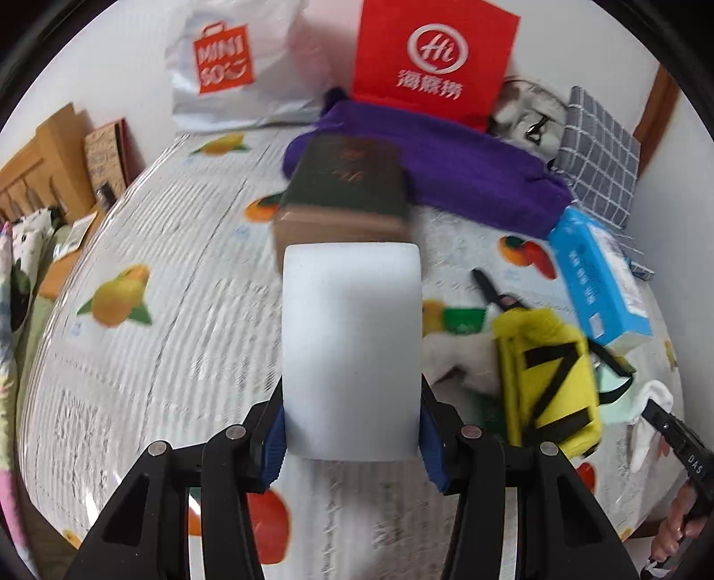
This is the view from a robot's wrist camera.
Judged by distance to the camera, the purple towel located at (459, 170) versus the white foam block located at (350, 299) is farther.
Horizontal move in the image needed to bring the purple towel located at (459, 170) to the white foam block located at (350, 299): left.
The vertical direction in the picture that takes the purple towel located at (459, 170) to the white foam block located at (350, 299) is down.
